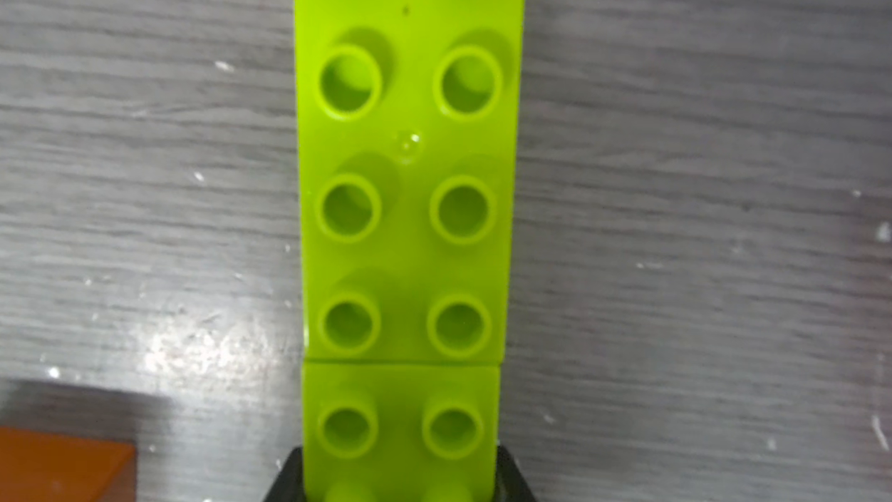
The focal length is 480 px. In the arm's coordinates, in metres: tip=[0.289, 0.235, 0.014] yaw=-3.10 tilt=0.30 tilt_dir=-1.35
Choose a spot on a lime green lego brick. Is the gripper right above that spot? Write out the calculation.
Lime green lego brick: pixel (397, 422)
Going straight down, the gripper lands at: (406, 469)
Gap right in the picture ≈ -0.001 m
Gap up in the picture ≈ 0.022 m
Picture right, in the arm's axes = (cos(yaw), sin(yaw)) = (cos(-3.10), sin(-3.10)) = (-0.999, -0.042)
Picture up, in the arm's axes = (-sin(yaw), cos(yaw)) = (0.042, -0.999)
Move = gap right × picture right + gap up × picture up = -0.001 × (-0.999, -0.042) + 0.022 × (0.042, -0.999) = (0.002, -0.022) m
New position = tip + move = (0.289, 0.235) + (0.002, -0.022) = (0.291, 0.213) m
Length of the move = √(0.002² + (-0.022)²) = 0.022 m
Lined up (within 0.02 m)? 0.022 ≥ 0.02, so no
